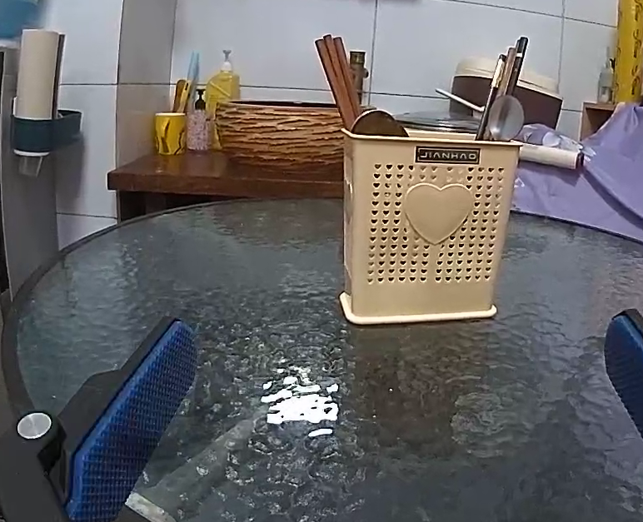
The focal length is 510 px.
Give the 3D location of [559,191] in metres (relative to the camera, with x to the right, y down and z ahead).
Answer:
(0.493, -0.134, 0.977)

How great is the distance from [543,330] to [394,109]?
3.739 ft

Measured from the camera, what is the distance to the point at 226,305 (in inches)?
17.92

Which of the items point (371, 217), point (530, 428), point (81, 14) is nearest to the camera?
point (530, 428)

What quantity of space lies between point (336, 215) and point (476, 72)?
685 mm

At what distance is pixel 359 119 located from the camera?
1.331 feet

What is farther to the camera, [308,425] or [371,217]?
[371,217]

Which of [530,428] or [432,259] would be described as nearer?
[530,428]

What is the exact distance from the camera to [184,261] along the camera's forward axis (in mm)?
554

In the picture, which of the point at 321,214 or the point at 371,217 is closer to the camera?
the point at 371,217

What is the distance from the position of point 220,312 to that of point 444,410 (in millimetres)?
214

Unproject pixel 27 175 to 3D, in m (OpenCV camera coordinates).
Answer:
(-0.624, -0.148, 0.939)

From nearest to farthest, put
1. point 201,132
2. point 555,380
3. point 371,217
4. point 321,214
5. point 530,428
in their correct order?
point 530,428 < point 555,380 < point 371,217 < point 321,214 < point 201,132

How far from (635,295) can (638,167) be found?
703 mm

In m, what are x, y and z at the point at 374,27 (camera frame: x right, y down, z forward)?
(0.141, -0.666, 1.355)

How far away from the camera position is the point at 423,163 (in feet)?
1.247

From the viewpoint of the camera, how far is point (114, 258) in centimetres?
54.3

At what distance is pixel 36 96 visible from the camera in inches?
32.31

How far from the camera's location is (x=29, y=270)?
99.6 centimetres

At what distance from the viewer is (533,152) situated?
3.241 ft

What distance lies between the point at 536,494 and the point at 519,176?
0.908 m

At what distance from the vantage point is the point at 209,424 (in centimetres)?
29.4

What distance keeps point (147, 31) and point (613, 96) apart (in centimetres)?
133.2
